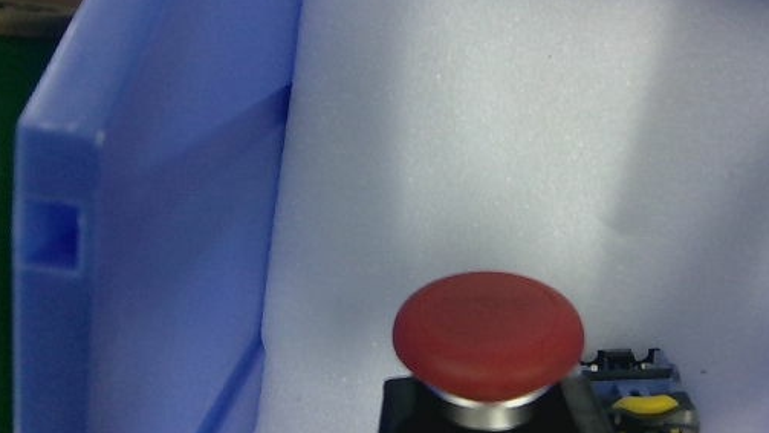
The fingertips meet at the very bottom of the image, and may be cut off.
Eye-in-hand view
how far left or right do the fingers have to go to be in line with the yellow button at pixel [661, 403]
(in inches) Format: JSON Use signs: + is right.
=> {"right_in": 1.9}
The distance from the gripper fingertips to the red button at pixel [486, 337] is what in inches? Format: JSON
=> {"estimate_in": 0.9}
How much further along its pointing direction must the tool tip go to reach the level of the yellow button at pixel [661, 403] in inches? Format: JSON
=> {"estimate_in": 1.1}
